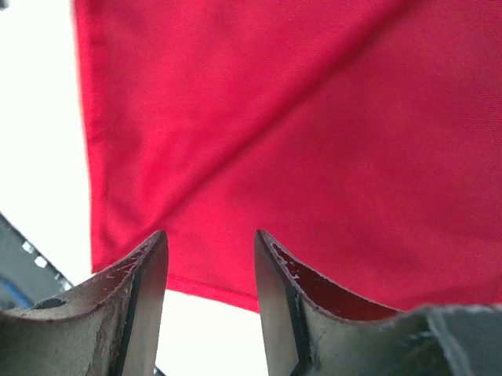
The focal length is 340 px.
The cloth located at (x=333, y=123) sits 7.6cm from the gripper's fingertips.
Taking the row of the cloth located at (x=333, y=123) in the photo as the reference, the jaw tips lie below it.
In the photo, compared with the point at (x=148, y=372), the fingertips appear higher.
